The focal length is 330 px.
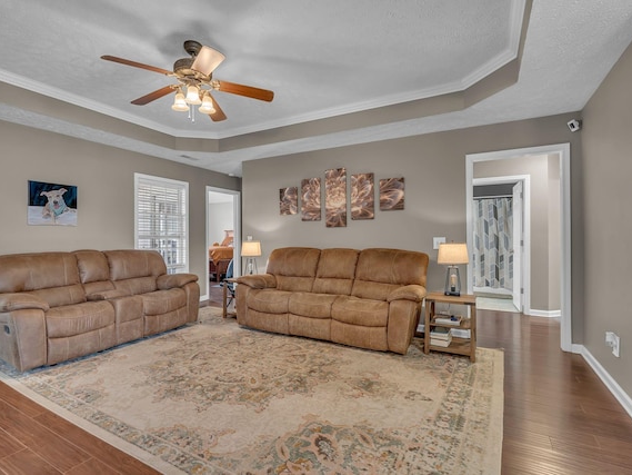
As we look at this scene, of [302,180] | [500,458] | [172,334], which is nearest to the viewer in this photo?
[500,458]

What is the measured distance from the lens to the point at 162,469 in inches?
66.6

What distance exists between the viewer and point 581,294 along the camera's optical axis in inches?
137

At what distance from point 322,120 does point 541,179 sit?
3591 mm

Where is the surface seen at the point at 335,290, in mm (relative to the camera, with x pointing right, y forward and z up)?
(255, 4276, -692)

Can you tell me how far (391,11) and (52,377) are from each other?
4.00 meters

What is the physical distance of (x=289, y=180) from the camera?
5.31m

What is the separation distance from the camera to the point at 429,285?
424cm

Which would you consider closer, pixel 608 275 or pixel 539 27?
pixel 539 27

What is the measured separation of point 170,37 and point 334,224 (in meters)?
3.04

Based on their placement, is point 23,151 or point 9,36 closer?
point 9,36

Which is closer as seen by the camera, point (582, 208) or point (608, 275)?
point (608, 275)

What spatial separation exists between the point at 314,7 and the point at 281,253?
3241mm

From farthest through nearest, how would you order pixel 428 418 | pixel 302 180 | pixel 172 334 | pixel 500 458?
pixel 302 180, pixel 172 334, pixel 428 418, pixel 500 458

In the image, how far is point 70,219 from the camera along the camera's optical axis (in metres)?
4.27

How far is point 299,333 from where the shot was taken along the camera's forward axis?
12.8 feet

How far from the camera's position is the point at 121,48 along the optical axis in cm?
274

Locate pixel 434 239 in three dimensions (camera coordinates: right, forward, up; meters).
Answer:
(1.51, 4.23, -0.03)

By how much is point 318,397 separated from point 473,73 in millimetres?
3298

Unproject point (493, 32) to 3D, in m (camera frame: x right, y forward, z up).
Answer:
(1.39, 2.62, 1.60)

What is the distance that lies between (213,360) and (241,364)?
0.30 m

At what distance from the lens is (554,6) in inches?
74.3

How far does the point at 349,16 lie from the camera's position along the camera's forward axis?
2395 millimetres
